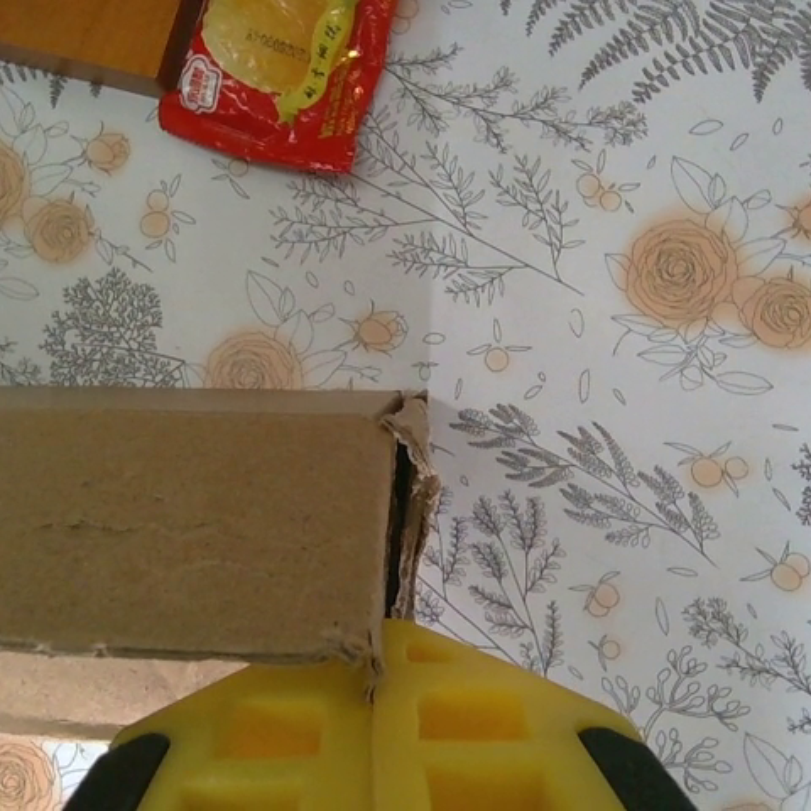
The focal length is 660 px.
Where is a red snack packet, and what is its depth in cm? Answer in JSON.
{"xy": [281, 75], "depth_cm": 25.6}
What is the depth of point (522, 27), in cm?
26.3
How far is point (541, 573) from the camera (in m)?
0.25
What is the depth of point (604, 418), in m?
0.25
